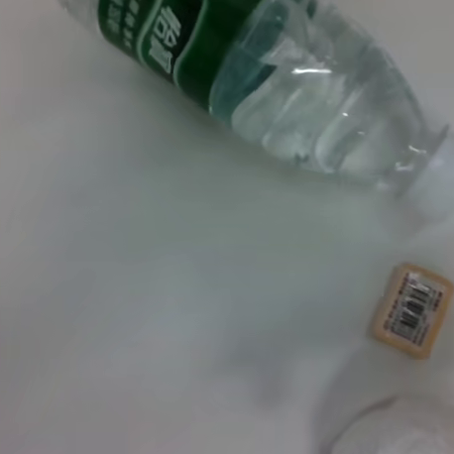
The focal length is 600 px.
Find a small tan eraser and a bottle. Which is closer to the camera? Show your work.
Small tan eraser: at (414, 304), depth ≈ 23.0 cm
Bottle: at (269, 57), depth ≈ 20.9 cm
Compare the depths: 20.9 < 23.0
Closer: bottle
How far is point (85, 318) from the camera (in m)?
0.244
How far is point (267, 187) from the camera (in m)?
0.255
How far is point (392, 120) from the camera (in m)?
0.214
